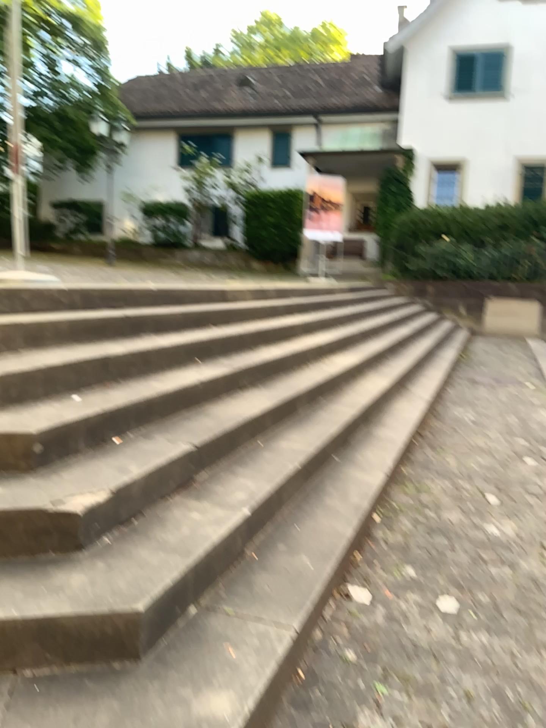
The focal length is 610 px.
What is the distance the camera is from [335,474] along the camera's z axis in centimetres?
321

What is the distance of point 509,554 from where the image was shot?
2.98 meters

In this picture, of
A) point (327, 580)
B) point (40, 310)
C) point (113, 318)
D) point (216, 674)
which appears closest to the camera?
point (216, 674)

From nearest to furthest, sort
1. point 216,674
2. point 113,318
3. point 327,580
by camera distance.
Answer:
point 216,674, point 327,580, point 113,318

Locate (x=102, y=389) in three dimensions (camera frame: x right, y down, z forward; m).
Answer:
(-0.81, 0.16, 2.90)

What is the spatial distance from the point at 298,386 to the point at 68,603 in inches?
111

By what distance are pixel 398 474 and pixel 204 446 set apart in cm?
152

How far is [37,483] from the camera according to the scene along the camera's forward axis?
2.08 meters

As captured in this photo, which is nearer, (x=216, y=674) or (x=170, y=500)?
(x=216, y=674)

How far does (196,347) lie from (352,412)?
1.22 m

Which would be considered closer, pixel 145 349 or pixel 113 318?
pixel 145 349

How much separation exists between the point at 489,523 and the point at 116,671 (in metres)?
2.40

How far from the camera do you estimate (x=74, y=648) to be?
155 cm

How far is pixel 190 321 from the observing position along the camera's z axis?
4.61 m

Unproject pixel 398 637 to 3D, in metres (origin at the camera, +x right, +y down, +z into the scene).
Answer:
(0.45, 1.00, 2.16)

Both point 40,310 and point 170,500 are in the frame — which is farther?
point 40,310

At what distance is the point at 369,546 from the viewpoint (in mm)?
2691

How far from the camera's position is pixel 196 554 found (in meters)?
2.06

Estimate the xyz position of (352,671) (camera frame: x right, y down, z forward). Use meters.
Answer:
(0.26, 1.00, 1.93)

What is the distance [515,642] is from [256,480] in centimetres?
124

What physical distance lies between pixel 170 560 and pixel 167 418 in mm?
1036

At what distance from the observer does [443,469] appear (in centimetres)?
427

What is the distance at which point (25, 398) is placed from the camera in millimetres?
2574
